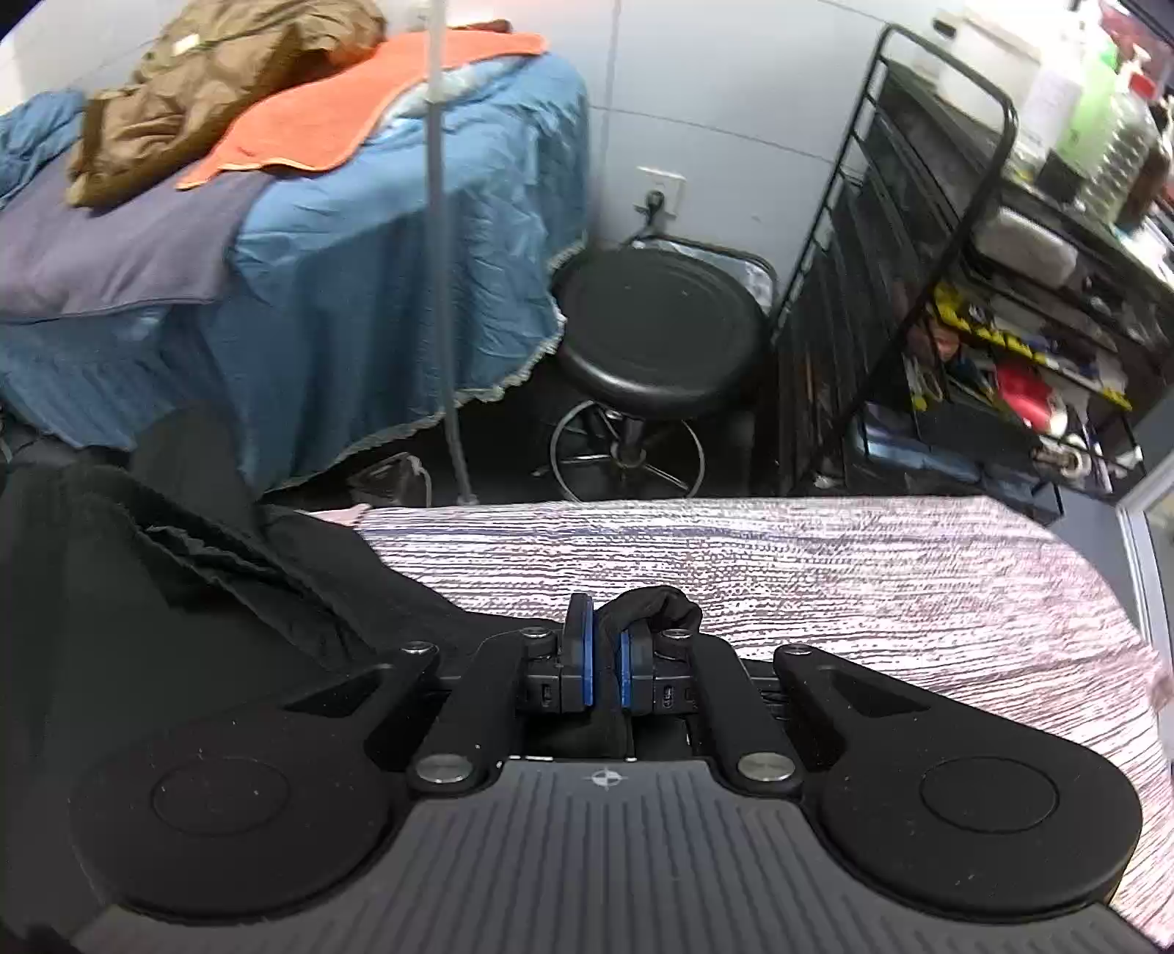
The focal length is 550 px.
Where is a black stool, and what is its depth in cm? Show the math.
Location: (662, 339)
Endpoints: (566, 373), (746, 377)
Apparent size = sqrt((746 - 566)^2 + (377 - 373)^2) = 180 px
Physical size: about 25.1 cm
Distance = focal length * physical size / apparent size = 550 * 25.1 / 180 = 76.7 cm
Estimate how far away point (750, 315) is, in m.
0.795
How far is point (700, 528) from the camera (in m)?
0.221
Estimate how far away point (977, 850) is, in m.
0.036
